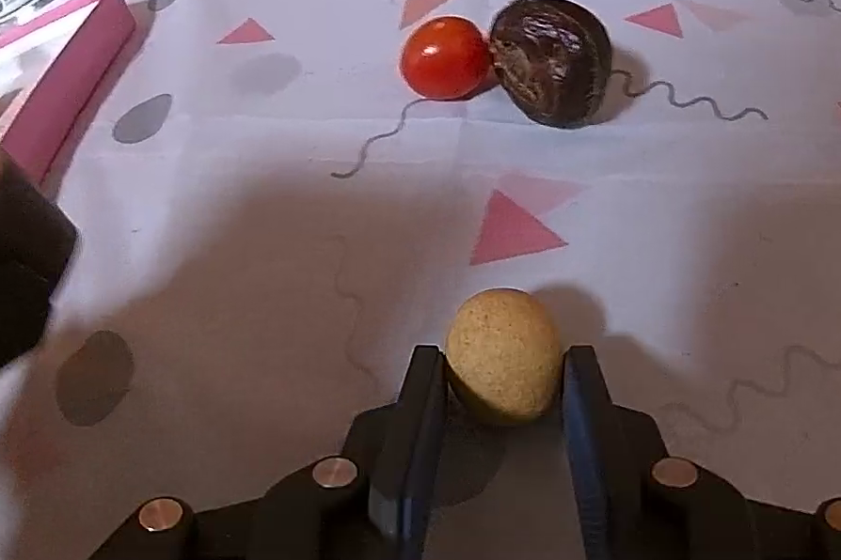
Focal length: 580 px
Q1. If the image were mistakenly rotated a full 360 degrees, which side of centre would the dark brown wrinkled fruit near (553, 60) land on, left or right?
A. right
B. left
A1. A

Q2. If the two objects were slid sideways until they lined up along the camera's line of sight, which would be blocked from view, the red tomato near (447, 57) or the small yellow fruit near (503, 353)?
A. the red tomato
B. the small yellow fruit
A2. A

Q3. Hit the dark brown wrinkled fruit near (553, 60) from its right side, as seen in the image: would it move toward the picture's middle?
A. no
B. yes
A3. B

